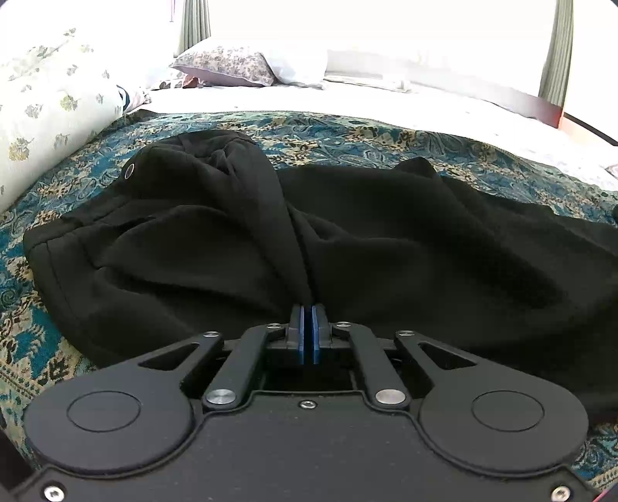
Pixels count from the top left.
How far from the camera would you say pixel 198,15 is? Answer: 119.1 centimetres.
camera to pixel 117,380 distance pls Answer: 5.7 centimetres.
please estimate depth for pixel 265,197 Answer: 19.7 centimetres.
